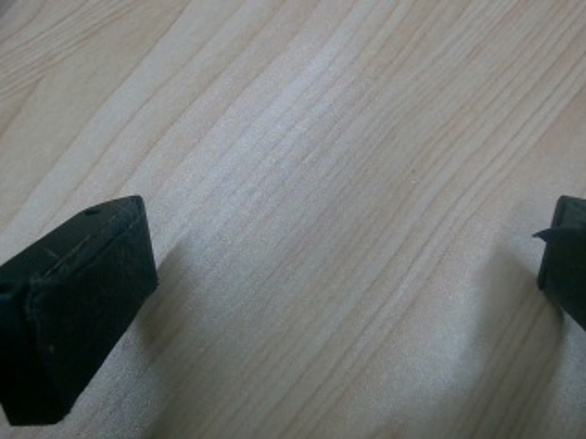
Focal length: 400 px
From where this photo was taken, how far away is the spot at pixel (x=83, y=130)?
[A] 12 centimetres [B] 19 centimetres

[A]

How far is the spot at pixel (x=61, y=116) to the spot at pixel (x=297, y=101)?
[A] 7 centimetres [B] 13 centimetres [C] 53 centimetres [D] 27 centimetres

[A]

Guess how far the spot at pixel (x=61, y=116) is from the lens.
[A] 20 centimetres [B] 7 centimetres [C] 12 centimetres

[C]

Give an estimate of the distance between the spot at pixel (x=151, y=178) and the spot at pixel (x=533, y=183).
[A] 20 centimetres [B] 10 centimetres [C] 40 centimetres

[B]

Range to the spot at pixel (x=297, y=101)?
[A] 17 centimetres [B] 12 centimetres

[B]

